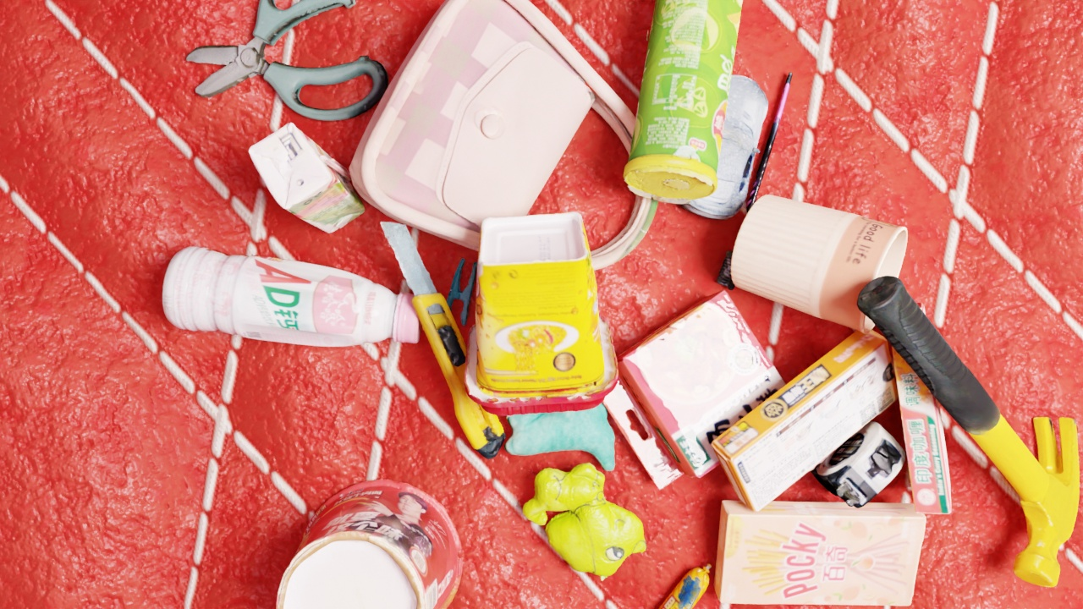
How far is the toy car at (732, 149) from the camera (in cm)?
63.8
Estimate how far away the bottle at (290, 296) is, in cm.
62.7
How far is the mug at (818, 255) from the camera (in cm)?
60.5
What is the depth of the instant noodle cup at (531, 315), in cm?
58.2
